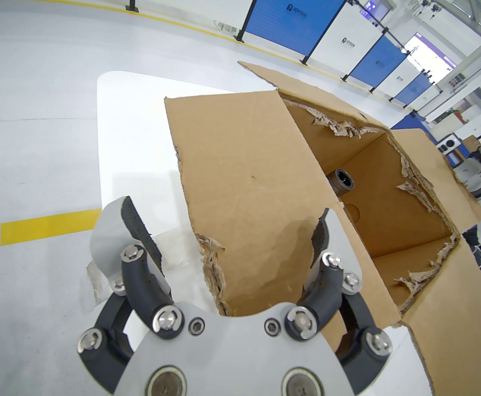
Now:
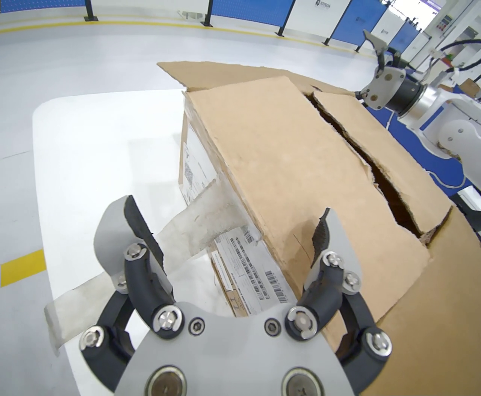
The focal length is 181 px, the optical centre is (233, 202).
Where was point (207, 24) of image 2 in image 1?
[239, 39]
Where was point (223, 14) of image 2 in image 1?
[256, 33]
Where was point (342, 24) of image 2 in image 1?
[362, 64]
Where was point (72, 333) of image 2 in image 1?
hidden
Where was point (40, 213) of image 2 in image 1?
[101, 170]
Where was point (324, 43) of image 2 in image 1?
[343, 79]
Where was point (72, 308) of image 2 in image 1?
hidden
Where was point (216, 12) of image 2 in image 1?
[250, 29]
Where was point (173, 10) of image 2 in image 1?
[210, 19]
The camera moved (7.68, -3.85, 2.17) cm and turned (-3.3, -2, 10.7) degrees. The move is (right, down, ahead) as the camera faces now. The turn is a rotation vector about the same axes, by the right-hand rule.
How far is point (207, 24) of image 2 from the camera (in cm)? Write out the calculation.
In image 1: (239, 39)
Lens distortion: too large to triangulate
Estimated depth: about 232.7 cm
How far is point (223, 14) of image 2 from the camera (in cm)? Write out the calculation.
In image 1: (256, 33)
Lens distortion: too large to triangulate
Estimated depth: about 238.0 cm
